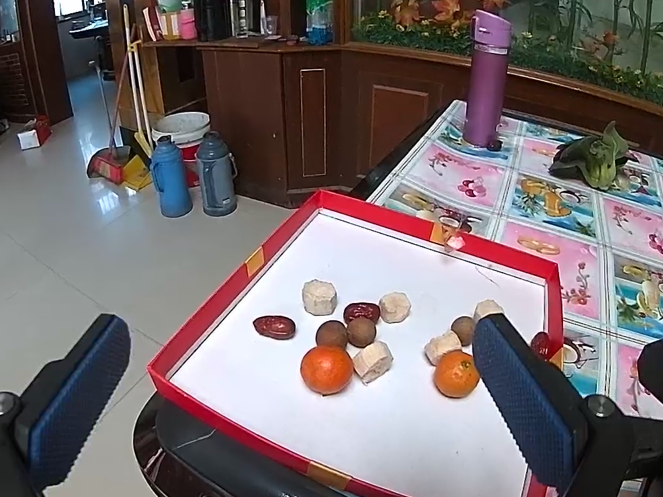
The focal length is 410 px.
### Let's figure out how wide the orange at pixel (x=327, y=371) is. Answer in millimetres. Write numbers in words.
Thirty-four millimetres

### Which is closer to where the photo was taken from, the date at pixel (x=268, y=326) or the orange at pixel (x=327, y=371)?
The orange

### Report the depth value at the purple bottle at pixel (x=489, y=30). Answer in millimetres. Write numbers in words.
Five hundred thirty-four millimetres

